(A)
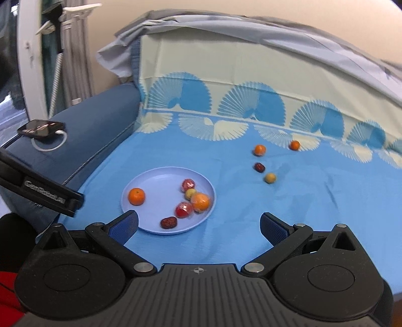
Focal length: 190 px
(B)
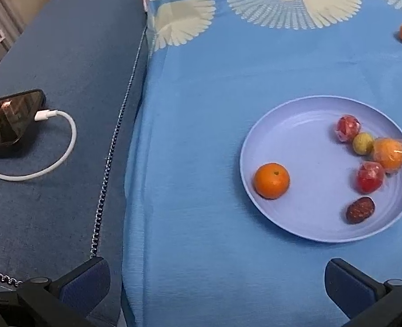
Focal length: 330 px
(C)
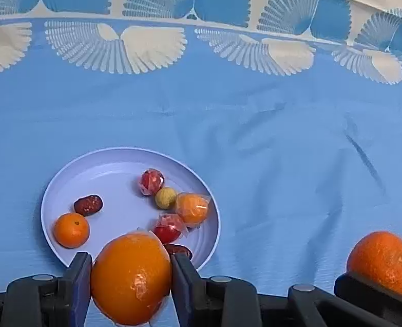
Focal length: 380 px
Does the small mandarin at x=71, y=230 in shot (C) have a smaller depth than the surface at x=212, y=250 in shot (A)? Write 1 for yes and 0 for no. 0
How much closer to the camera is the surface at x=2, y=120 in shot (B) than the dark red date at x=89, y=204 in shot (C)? 0.13 m
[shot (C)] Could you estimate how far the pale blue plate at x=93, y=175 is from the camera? 0.45 m
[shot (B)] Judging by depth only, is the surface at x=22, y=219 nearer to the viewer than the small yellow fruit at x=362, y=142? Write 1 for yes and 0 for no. 1
